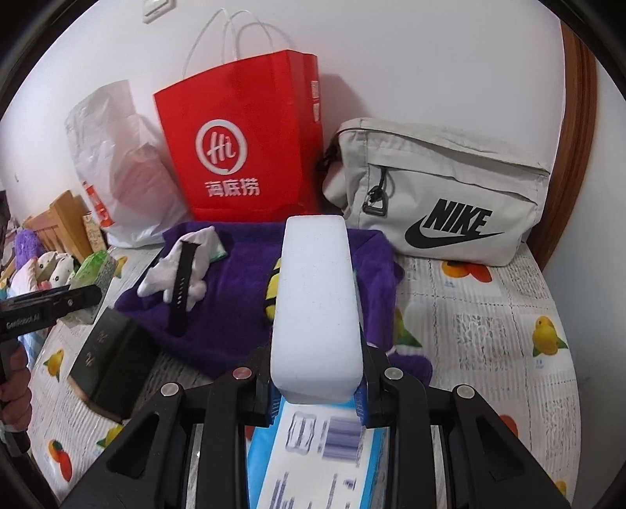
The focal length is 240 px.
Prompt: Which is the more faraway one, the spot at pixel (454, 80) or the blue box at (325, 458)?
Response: The spot at pixel (454, 80)

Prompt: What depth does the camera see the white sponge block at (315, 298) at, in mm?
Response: 95 mm

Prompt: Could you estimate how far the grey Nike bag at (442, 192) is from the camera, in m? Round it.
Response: 0.26 m

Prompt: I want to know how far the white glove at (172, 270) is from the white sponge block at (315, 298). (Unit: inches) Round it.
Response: 10 in

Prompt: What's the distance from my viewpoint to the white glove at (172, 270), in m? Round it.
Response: 0.28 m

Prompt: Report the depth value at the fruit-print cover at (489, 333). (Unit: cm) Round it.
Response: 23 cm

